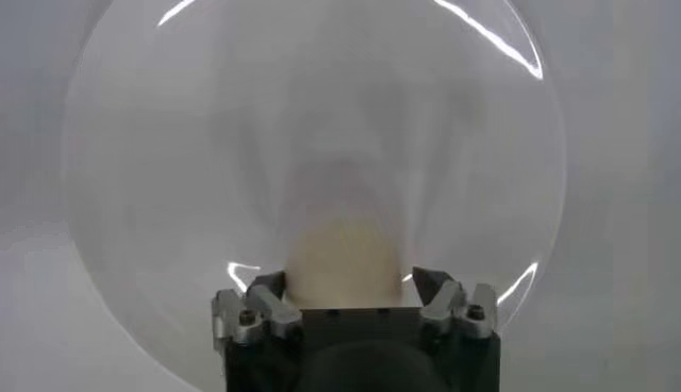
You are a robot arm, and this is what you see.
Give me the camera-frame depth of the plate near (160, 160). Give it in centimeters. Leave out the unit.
22.8

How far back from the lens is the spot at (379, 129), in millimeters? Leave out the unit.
242

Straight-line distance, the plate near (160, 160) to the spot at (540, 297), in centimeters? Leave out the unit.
28.3

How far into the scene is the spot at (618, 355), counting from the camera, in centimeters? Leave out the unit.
25.9

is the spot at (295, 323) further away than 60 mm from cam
yes

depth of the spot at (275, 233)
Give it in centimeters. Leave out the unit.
23.8

